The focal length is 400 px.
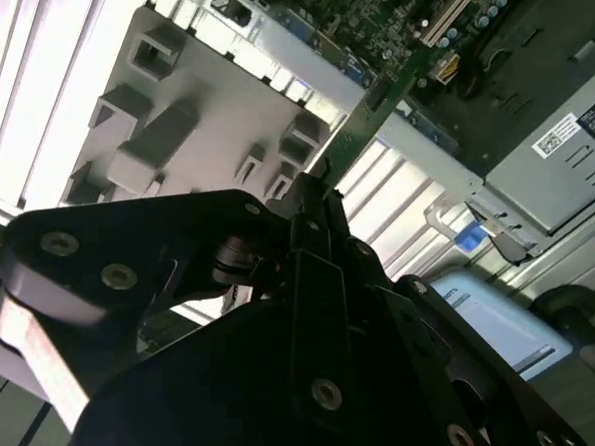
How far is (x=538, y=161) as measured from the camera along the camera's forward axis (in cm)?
23.7

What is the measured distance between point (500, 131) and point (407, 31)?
0.444ft

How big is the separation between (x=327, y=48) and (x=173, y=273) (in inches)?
7.59

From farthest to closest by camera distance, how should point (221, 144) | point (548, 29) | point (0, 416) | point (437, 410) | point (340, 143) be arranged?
point (0, 416) > point (221, 144) > point (548, 29) > point (340, 143) > point (437, 410)

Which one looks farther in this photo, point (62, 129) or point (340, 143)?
point (62, 129)

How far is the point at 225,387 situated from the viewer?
0.216 feet

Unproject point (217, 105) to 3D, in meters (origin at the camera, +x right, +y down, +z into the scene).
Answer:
(-0.077, -0.113, 0.381)

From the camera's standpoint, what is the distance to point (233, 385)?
6.7 cm

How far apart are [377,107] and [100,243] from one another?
11.8 centimetres

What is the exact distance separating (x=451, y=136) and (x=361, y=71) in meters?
0.078

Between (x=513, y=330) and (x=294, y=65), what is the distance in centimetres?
45.3

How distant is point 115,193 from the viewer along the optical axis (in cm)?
43.2

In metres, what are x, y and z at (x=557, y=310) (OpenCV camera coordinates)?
(0.332, 0.111, 0.509)

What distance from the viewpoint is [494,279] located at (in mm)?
493

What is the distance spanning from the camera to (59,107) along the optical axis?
0.391 metres

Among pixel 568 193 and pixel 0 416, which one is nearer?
pixel 568 193

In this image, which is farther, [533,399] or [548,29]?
[548,29]

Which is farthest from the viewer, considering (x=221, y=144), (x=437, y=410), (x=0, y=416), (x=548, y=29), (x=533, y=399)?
(x=0, y=416)

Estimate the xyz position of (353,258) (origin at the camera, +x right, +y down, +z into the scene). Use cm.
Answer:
(1.8, 1.1, 12.7)

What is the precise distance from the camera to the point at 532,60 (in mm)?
267

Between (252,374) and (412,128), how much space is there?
0.615 feet

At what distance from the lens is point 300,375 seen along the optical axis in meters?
0.067

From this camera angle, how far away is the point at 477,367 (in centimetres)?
10.1
